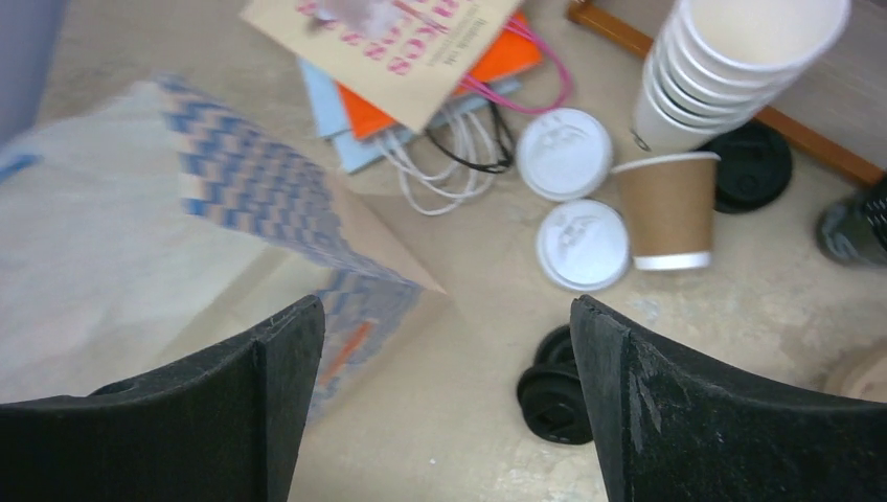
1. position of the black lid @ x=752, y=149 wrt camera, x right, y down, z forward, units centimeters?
(27.6, -10.1, 41.3)
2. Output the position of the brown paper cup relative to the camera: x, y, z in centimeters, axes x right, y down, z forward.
(17.6, -6.2, 37.1)
